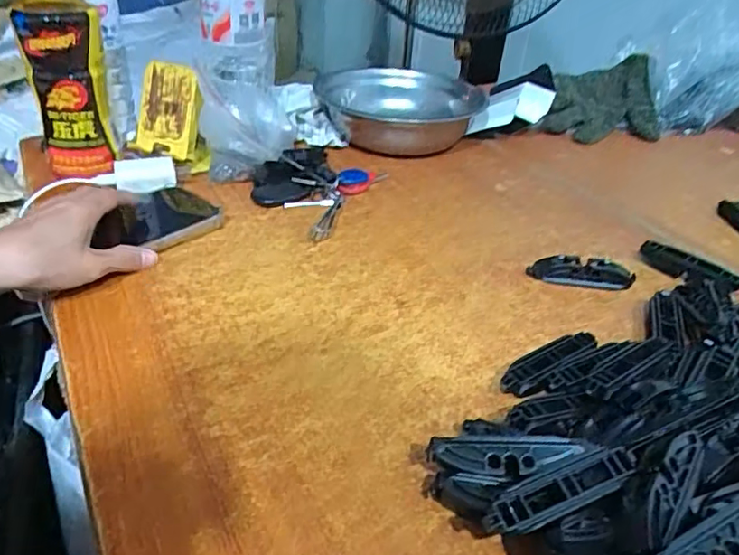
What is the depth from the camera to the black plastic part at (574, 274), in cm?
45.0
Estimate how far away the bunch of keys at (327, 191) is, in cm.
55.1
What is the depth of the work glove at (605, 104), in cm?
73.9
